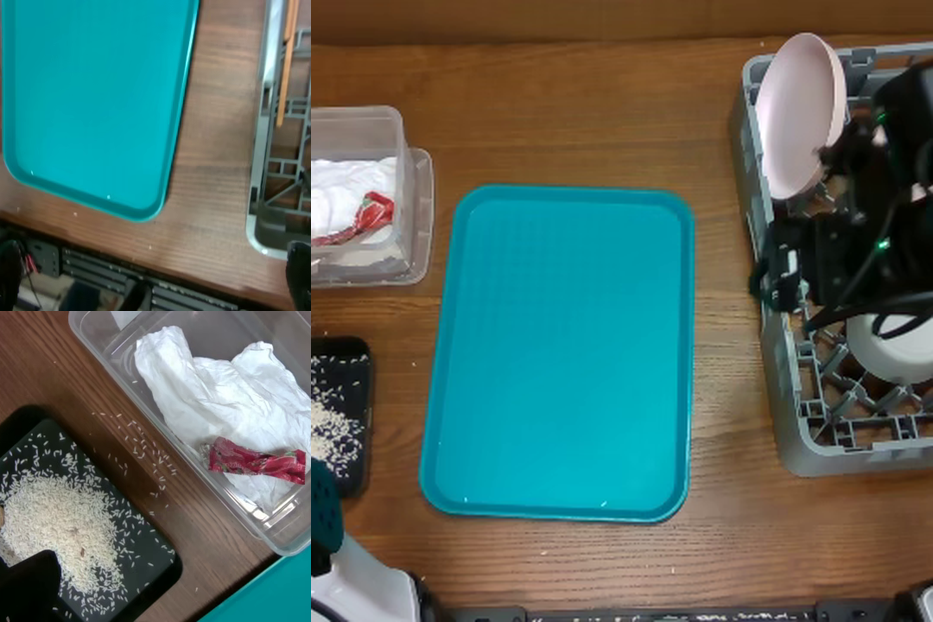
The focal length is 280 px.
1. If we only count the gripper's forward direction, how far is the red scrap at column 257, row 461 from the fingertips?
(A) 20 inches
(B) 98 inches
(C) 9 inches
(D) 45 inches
(C) 9 inches
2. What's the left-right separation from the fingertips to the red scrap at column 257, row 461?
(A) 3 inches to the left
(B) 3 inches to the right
(B) 3 inches to the right
